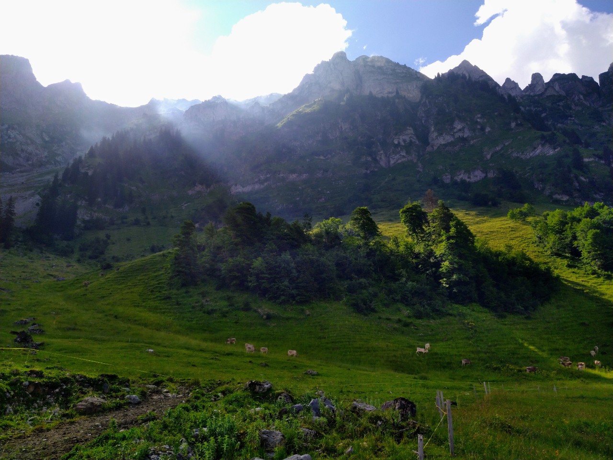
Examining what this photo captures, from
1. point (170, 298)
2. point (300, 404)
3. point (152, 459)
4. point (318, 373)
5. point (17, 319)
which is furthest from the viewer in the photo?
point (170, 298)

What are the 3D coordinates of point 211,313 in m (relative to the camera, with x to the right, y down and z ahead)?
(-16.72, 14.70, 53.25)

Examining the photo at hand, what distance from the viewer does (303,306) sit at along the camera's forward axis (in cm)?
5653

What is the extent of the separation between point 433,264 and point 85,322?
7205 centimetres

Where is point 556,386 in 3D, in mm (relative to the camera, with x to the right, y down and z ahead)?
(29705, 18598, 36000)

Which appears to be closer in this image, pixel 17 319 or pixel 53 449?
pixel 53 449

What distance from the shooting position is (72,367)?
25.8 meters

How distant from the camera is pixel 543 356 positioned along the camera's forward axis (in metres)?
45.0

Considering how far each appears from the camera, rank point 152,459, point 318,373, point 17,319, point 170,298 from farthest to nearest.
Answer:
point 170,298 > point 17,319 > point 318,373 > point 152,459

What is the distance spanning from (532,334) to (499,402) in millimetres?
37716

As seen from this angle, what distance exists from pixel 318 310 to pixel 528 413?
125ft

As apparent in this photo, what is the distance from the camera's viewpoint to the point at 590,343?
49812 mm

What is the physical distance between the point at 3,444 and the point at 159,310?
42.3m

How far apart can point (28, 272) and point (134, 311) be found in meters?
46.5

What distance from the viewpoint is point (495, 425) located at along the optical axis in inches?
616

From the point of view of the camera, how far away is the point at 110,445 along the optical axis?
41.7 feet

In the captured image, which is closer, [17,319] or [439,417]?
[439,417]

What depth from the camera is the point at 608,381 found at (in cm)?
3947

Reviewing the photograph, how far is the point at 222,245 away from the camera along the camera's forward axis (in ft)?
233

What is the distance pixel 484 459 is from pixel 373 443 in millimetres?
4206

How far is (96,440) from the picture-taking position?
1338 cm

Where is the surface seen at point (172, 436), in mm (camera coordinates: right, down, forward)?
(-5884, 9084, 13305)

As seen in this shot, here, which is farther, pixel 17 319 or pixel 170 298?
pixel 170 298
